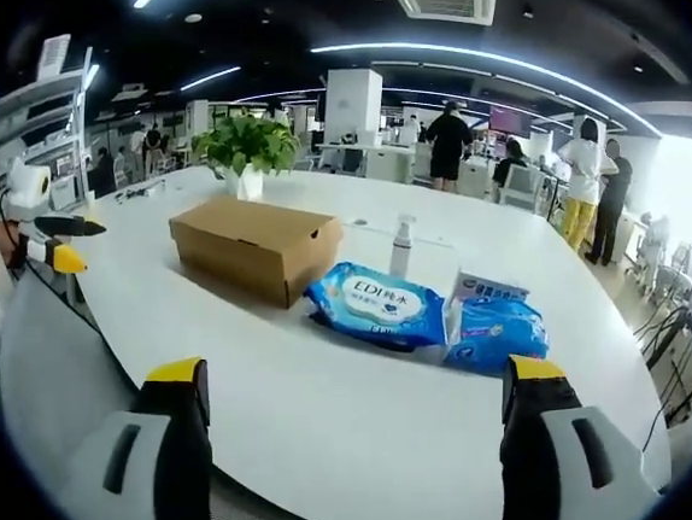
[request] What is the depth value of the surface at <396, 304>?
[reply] 0.32 m.
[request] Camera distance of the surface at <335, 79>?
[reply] 4.72 m.
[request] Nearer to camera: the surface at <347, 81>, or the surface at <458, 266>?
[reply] The surface at <458, 266>.
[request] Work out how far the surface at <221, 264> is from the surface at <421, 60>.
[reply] 5.39 m.
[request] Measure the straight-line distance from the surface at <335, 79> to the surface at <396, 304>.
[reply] 6.07 m.
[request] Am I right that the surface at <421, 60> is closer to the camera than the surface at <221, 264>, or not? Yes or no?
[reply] No.
